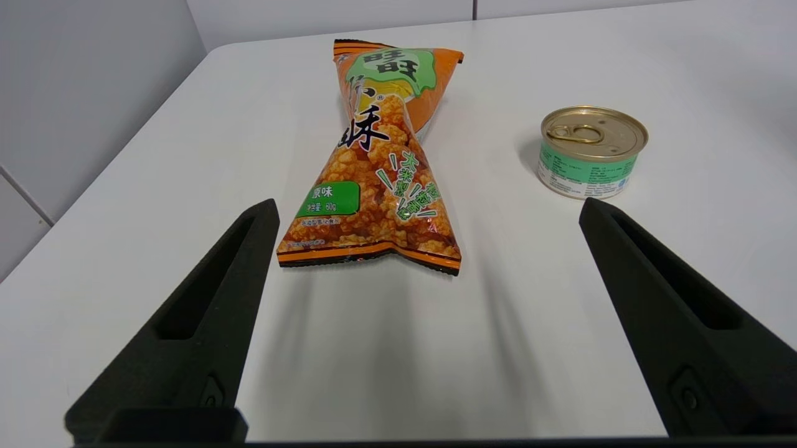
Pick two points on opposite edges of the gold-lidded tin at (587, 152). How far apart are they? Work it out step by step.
True size ≈ 5.8 cm
Opposite edges: (540, 147), (636, 158)
Size in pixels = √((636 − 540)² + (158 − 147)²) = 97 px
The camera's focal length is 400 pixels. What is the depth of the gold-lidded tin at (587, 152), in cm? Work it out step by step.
Distance = focal length × true size ÷ size in pixels = 400 × 5.8 ÷ 97 = 23.9 cm
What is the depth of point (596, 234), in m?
0.114
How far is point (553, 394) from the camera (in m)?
0.176
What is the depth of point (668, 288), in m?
0.083
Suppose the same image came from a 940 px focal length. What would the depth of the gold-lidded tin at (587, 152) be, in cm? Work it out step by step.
Distance = focal length × true size ÷ size in pixels = 940 × 5.8 ÷ 97 = 56.2 cm
